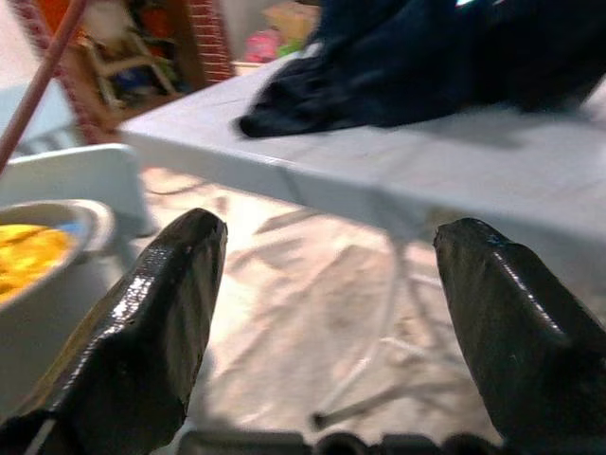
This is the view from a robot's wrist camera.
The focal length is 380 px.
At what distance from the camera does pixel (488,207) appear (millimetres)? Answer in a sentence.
The camera is separated from pixel (488,207) by 226 mm.
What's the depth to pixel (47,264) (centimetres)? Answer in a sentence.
Looking through the camera, pixel (47,264) is about 52.0 cm away.
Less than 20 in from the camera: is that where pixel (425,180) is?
yep
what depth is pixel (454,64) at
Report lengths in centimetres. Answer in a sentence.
The z-distance from the camera to pixel (454,64) is 31.6 cm.
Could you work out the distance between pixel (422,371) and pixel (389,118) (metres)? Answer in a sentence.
In the real scene, pixel (422,371) and pixel (389,118) are separated by 0.773 m, point to point.
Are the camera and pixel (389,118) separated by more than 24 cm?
yep
